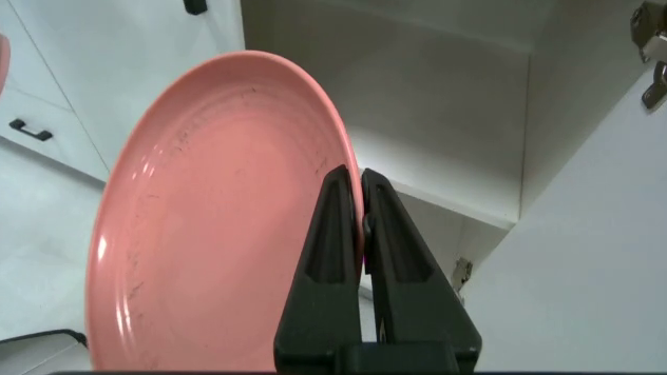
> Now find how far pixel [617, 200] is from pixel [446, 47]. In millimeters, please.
544
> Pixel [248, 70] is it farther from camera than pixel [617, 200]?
no
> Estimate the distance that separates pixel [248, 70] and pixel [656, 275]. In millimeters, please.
260
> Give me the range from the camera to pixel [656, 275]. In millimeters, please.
201
